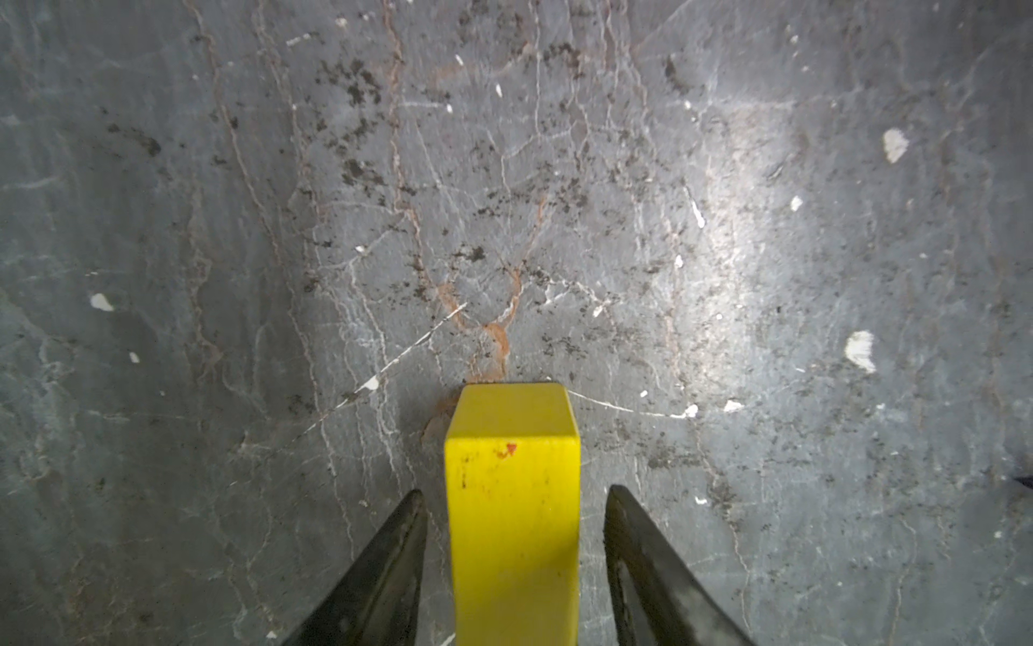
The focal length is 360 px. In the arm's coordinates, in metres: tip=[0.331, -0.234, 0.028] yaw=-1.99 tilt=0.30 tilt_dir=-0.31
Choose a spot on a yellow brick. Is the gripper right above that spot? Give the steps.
Yellow brick: pixel (514, 442)
Where the gripper would land: (515, 513)
Gap right in the image: about 0.001 m
Gap up in the image: about 0.028 m
Image right, in the arm's axes = (cos(yaw), sin(yaw)) = (cos(-1.99), sin(-1.99)) = (-0.407, -0.913)
Image up, in the arm's axes = (-sin(yaw), cos(yaw)) = (0.913, -0.407)
Move = gap right * image right + gap up * image up = 0.001 * (-0.407, -0.913) + 0.028 * (0.913, -0.407) = (0.025, -0.012) m
Goal = tip + move = (0.331, -0.234) + (0.025, -0.012) = (0.356, -0.246) m
Length of the move = sqrt(0.025^2 + (-0.012)^2) = 0.028 m
Lined up (within 0.02 m)? 0.028 >= 0.02, so no
